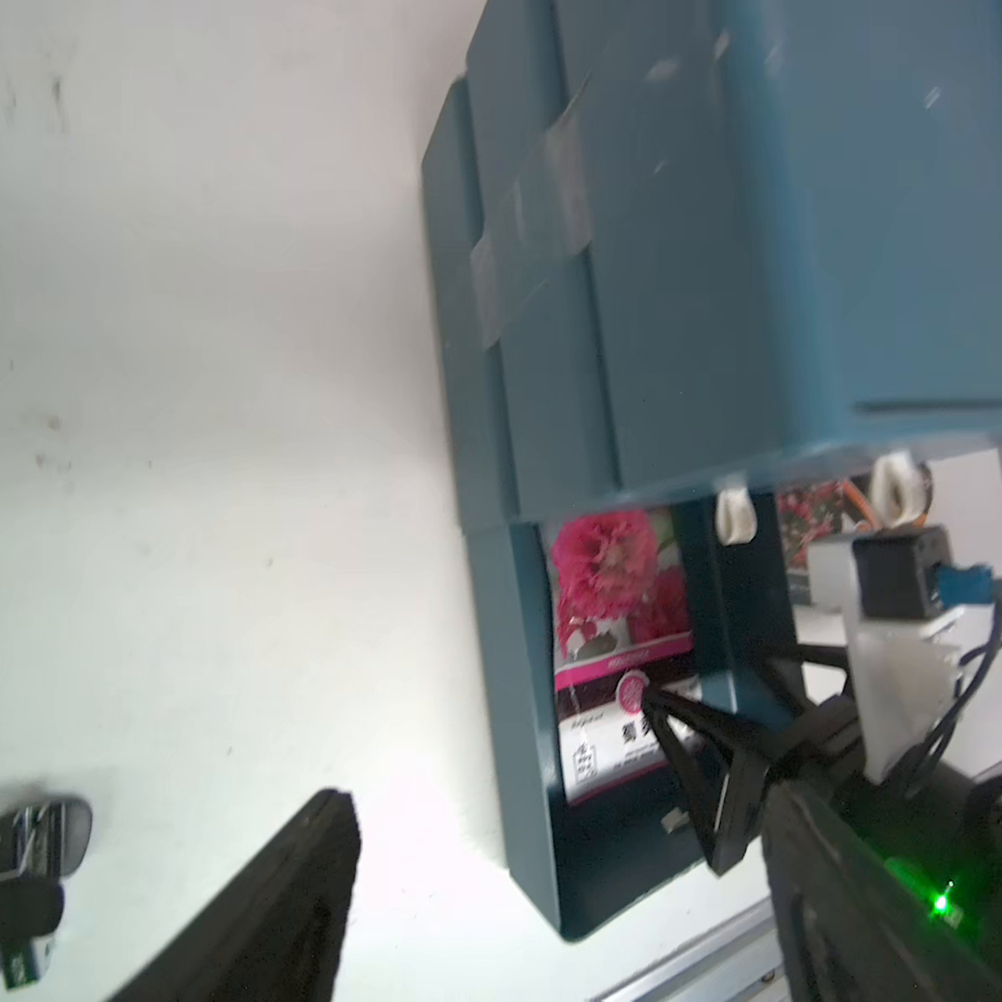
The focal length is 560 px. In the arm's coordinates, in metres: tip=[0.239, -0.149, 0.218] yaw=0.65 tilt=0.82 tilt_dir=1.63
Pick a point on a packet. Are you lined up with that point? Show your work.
Packet: pixel (619, 607)
Spot straight below the gripper: (348, 678)
Error right in the image ≈ 0.161 m
Error up in the image ≈ 0.031 m
Image right, in the arm's axes = (cos(yaw), sin(yaw)) = (cos(0.65), sin(0.65)) = (0.796, 0.605)
Image up, in the arm's axes = (-sin(yaw), cos(yaw)) = (-0.605, 0.796)
Move = error right × image right + error up × image up = 0.161 × (0.796, 0.605) + 0.031 × (-0.605, 0.796) = (0.109, 0.122) m
Goal = tip + move = (0.239, -0.149) + (0.109, 0.122) = (0.348, -0.027) m
Distance to move = √(0.109² + 0.122²) = 0.164 m
Lined up (within 0.02 m)? 0.164 ≥ 0.02, so no
